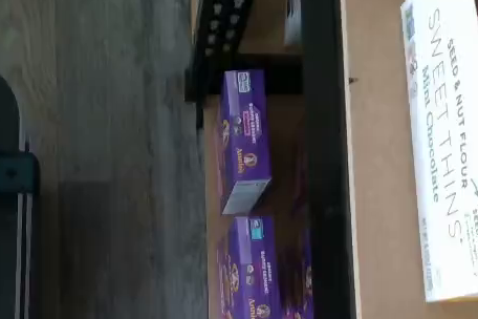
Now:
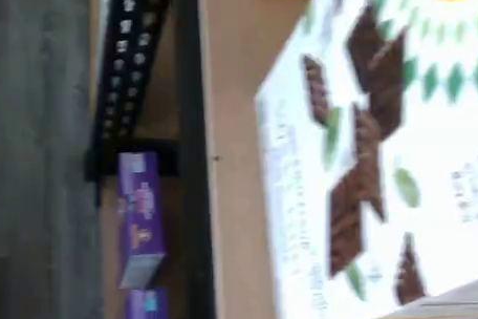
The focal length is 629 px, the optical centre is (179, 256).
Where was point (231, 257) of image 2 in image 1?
[369, 194]
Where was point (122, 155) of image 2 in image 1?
[226, 74]
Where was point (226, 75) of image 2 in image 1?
out of view
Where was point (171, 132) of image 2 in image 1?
[278, 47]
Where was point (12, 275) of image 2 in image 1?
[115, 199]
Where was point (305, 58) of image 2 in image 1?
out of view
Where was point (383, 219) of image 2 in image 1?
out of view
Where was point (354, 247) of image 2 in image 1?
out of view
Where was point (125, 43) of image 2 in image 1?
out of view
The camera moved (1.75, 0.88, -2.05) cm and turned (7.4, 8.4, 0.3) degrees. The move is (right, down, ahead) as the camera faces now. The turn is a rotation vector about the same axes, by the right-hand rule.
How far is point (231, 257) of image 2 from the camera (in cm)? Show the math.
Same point in image 1: (369, 194)
Lens distortion: small
Without the rotation = (369, 194) rotated by (-7.4, -8.4, -0.3) degrees = (271, 276)
Disparity in x = 271 - 231 = 40 px
Pixels from centre = 271 - 179 = 92 px
Depth = (focal length * move right - pixels from centre * move ahead) / disparity = (629 * 1.75 - 92 * (-2.05)) / 40 = (1100.75 - (-188.6)) / 40 = 1289.35 / 40 = 32.2 cm
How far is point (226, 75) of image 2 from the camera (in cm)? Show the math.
Same point in image 1: out of view, so can't triangulate
Depth ≈ 35.3 cm
